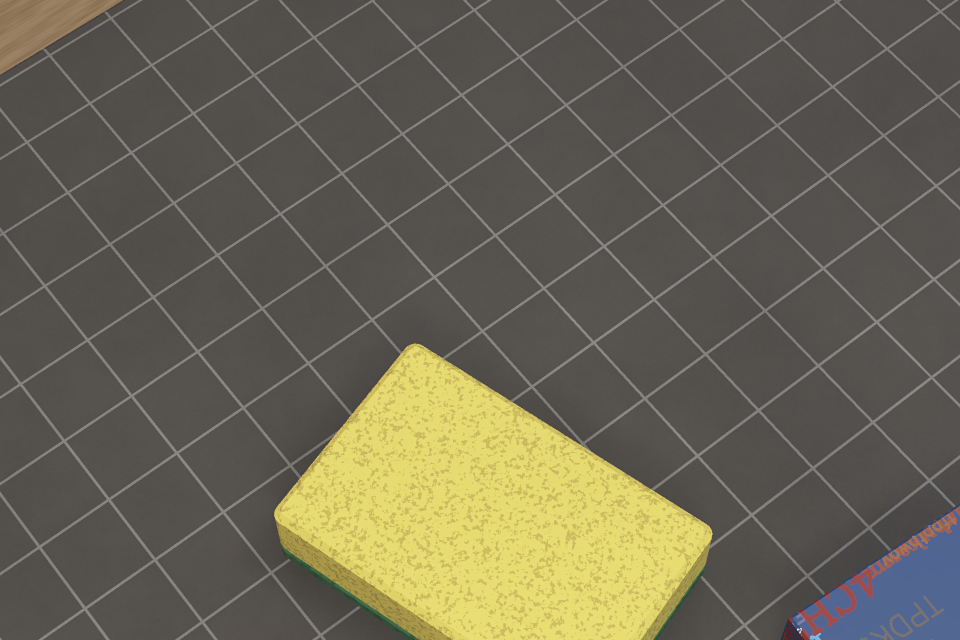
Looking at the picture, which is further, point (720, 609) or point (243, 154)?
point (243, 154)

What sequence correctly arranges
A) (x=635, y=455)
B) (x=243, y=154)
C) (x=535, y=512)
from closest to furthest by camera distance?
(x=535, y=512), (x=635, y=455), (x=243, y=154)

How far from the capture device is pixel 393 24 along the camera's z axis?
70.6 cm

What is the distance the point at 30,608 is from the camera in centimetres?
61.1

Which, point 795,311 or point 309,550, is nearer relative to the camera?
point 309,550

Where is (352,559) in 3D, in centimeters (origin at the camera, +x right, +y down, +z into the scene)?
(-3.5, 6.6, 58.6)

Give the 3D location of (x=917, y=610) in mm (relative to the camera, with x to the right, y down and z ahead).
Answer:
(119, 79, 581)

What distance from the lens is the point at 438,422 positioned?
605mm

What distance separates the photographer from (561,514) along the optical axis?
592mm

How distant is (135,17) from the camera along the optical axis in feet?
2.323

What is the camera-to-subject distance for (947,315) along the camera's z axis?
0.653 m

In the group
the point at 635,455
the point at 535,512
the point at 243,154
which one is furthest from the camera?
the point at 243,154

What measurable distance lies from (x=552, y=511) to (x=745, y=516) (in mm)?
65

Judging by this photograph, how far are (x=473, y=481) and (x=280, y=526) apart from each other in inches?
2.17

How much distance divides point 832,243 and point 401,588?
0.183 m

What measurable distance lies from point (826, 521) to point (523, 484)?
0.093 metres

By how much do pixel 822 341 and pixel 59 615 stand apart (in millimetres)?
240

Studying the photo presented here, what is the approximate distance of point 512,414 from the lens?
1.990 feet

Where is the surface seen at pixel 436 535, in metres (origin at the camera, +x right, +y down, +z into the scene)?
(-0.012, 0.059, 0.589)

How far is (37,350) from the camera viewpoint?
25.59 inches

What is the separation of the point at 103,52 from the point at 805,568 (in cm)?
28.3

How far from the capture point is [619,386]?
64.3cm
